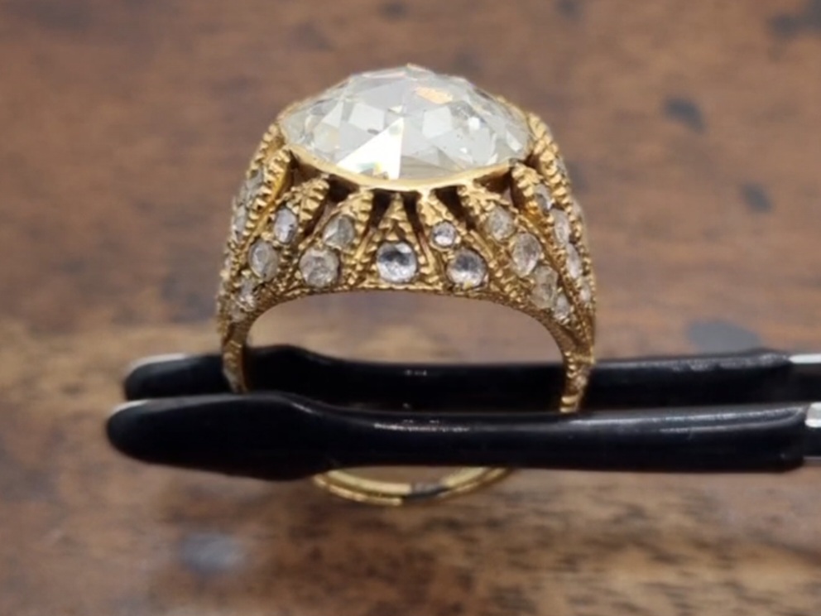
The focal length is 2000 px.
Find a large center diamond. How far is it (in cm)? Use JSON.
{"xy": [407, 125], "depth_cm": 10.8}
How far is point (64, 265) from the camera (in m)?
0.14
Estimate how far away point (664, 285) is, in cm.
13.9
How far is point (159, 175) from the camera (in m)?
0.15
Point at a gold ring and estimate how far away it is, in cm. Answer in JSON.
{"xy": [410, 224], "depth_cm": 10.7}
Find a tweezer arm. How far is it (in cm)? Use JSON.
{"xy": [450, 438], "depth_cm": 11.4}
